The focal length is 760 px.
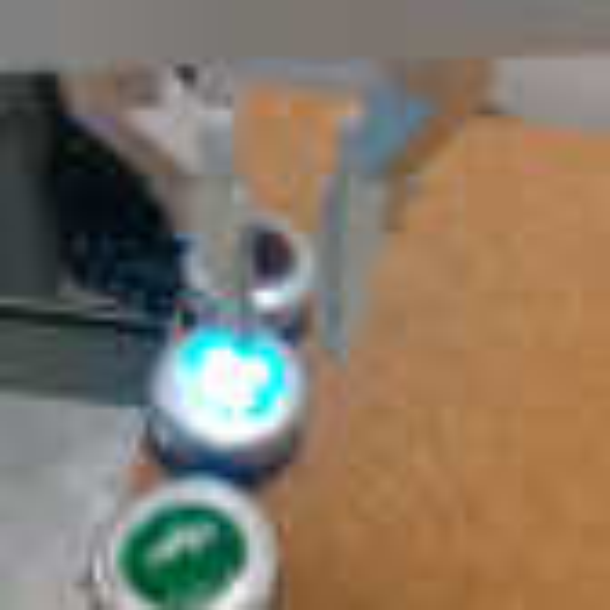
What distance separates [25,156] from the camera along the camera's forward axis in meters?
1.65

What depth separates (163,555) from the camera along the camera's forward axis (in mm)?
271

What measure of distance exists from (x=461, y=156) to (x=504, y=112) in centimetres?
57.9

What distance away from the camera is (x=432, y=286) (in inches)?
16.81

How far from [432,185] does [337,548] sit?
253mm

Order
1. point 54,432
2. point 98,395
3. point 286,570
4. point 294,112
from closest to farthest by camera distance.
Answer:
point 286,570
point 294,112
point 54,432
point 98,395

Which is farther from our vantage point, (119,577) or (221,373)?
(221,373)

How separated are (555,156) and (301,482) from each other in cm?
30.7

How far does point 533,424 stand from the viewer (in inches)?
14.64

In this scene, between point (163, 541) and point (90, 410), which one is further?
point (90, 410)

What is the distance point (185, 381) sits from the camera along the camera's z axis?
0.32m

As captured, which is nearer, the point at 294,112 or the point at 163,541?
the point at 163,541

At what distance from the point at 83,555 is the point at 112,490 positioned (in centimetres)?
7.2

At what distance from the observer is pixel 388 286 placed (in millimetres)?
424

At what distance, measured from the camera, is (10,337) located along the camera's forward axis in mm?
1987

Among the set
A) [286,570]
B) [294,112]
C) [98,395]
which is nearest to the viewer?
[286,570]

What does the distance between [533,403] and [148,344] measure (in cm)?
171.2

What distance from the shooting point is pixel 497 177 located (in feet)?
1.64

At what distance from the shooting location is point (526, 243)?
45.9 centimetres

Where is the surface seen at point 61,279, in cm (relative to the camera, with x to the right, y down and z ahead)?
(-65.9, -7.0, 201.4)

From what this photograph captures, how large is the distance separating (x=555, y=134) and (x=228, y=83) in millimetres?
1043

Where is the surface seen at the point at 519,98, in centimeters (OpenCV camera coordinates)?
(27.4, -27.8, 102.3)

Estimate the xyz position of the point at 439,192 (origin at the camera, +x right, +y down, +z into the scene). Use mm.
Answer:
(80, -72, 483)
